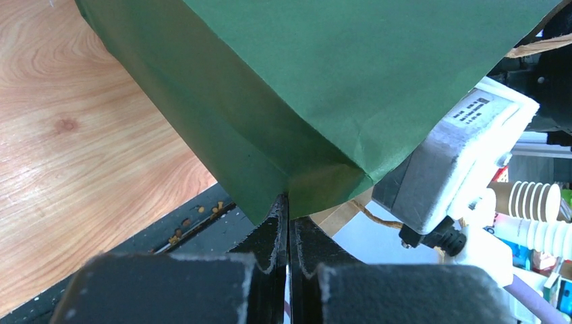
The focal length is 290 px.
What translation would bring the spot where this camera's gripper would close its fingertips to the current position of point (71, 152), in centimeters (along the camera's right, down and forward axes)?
(-18.8, -2.8, 9.8)

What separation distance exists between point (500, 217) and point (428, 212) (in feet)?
2.846

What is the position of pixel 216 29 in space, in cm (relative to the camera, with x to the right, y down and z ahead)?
(-2.9, -5.2, 11.2)

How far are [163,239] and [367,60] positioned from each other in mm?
297

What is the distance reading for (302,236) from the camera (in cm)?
8.9

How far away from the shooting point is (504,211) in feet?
2.229

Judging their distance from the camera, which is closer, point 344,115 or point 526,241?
point 344,115

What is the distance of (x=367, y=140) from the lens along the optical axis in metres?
0.086

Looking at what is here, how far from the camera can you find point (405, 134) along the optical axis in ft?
0.286

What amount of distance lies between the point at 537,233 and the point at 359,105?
0.840m

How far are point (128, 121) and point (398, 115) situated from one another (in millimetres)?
260

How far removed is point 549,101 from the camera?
0.138 m

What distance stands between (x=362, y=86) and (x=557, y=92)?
0.341 feet

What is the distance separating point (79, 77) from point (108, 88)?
0.022 meters

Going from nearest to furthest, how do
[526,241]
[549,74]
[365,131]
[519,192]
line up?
[365,131]
[549,74]
[519,192]
[526,241]

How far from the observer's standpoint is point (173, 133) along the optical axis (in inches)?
11.67

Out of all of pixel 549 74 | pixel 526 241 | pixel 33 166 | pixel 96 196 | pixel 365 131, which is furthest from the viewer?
pixel 526 241

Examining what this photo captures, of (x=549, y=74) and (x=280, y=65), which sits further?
(x=549, y=74)

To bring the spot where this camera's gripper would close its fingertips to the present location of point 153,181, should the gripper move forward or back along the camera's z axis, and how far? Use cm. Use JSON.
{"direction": "forward", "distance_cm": 14.1}

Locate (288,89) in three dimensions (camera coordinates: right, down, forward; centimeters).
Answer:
(-0.1, -2.6, 9.9)

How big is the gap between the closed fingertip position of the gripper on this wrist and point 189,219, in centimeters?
22.3

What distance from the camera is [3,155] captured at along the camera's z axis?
22.2 centimetres

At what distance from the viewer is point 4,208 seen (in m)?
0.227

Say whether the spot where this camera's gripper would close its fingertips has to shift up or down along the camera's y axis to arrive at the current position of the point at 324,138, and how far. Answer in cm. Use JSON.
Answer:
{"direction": "up", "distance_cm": 2.6}

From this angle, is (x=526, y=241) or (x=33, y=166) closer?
(x=33, y=166)

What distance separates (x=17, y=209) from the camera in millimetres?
231

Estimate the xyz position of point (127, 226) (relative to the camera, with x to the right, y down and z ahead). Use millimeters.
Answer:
(-158, 60, 281)
